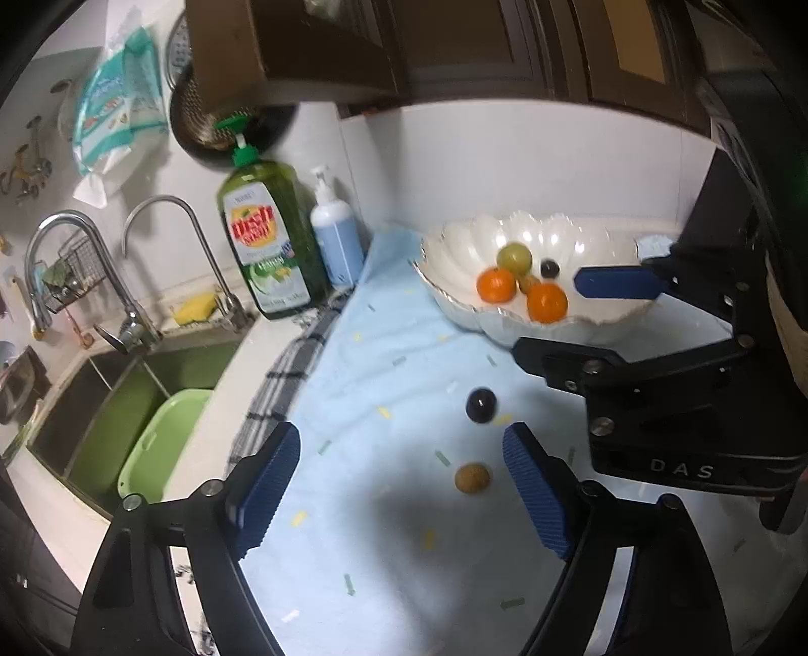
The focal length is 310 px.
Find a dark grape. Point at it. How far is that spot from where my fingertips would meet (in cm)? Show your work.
Where the fingertips would meet: at (399, 424), depth ≈ 13.1 cm
Dark grape: at (480, 405), depth ≈ 22.9 cm
Ahead = object depth − fingertip depth = 22.9 − 13.1 = 9.8 cm
Right of the fingertips ≈ 6.1 cm
Down from the fingertips ≈ 1.3 cm
Straight-line distance = √(ahead² + right² + down²) = √(9.8² + 6.1² + 1.3²) = 11.6 cm
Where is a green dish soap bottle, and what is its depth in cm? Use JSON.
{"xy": [268, 242], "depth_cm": 35.5}
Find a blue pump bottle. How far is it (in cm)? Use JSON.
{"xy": [336, 242], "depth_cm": 39.7}
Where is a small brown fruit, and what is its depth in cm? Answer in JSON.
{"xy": [472, 478], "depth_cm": 18.5}
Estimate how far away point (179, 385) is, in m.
0.539
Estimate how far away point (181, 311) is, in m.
0.501
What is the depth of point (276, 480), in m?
0.087
